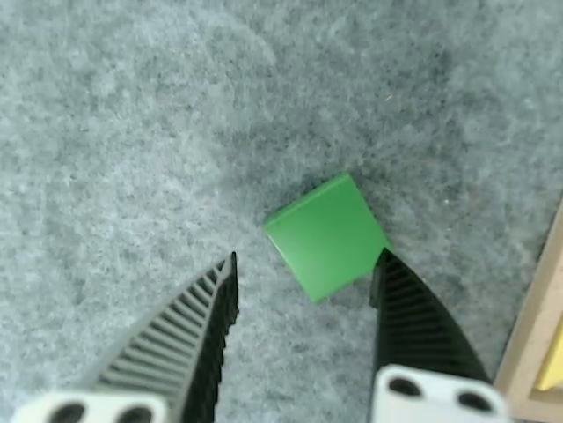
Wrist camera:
Judging by the image, how wide do you think the green square located at <325, 233> is?
=> Roughly 3.5cm
